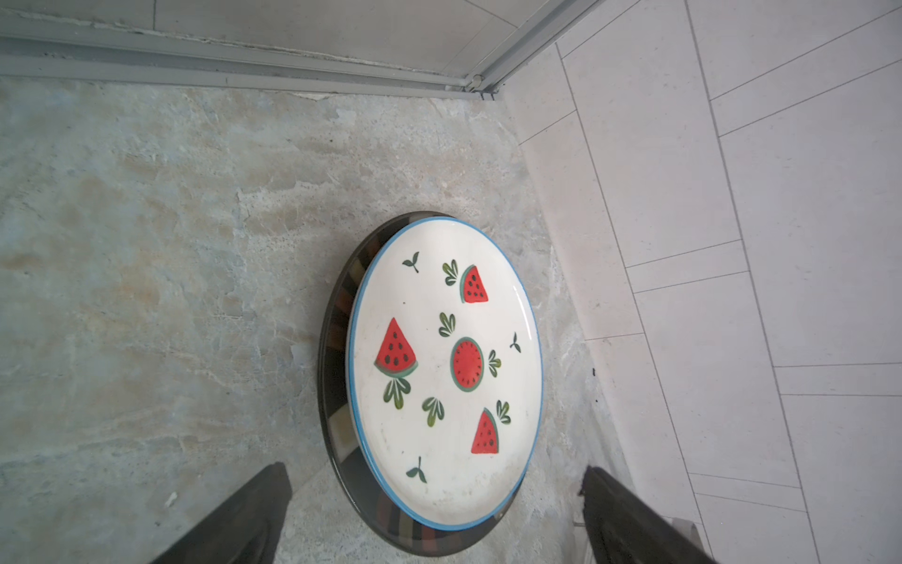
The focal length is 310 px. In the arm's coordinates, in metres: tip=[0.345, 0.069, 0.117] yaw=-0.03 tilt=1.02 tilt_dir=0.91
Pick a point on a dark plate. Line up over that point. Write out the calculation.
Dark plate: pixel (415, 537)
Going straight down, the gripper lands at: (287, 448)
Error right in the image ≈ 0.072 m
Error up in the image ≈ -0.050 m
Image right, in the arm's axes = (cos(yaw), sin(yaw)) = (cos(-0.03), sin(-0.03)) = (1.000, -0.030)
Image up, in the arm's axes = (-sin(yaw), cos(yaw)) = (0.030, 1.000)
Move = error right × image right + error up × image up = 0.072 × (1.000, -0.030) + (-0.050) × (0.030, 1.000) = (0.070, -0.052) m
Target = tip + move = (0.345, 0.069) + (0.070, -0.052) = (0.415, 0.017) m
Distance to move = √(0.070² + (-0.052)²) = 0.087 m
Lined up before the move (within 0.02 m)? 0.087 ≥ 0.02, so no
